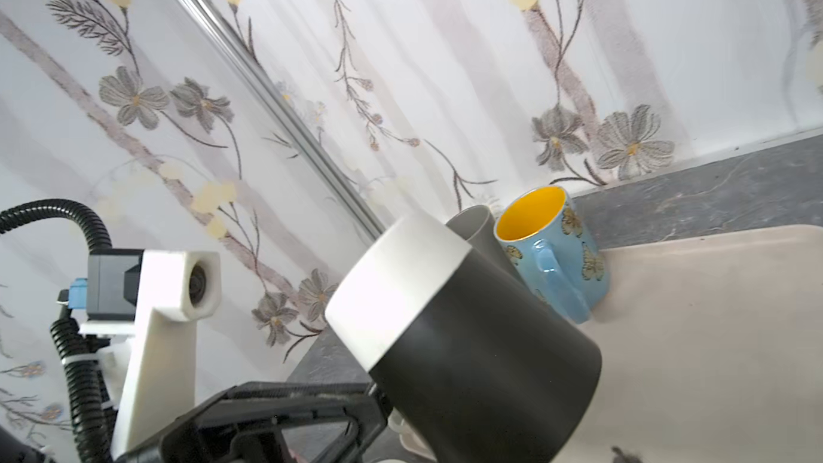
If the handle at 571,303 were pushed directly away from the centre of the photo, which way would it move in the image, left or right?
Answer:
Right
Is less or more of the tray at 722,325 found on the photo's right half than on its left half?
Answer:
More
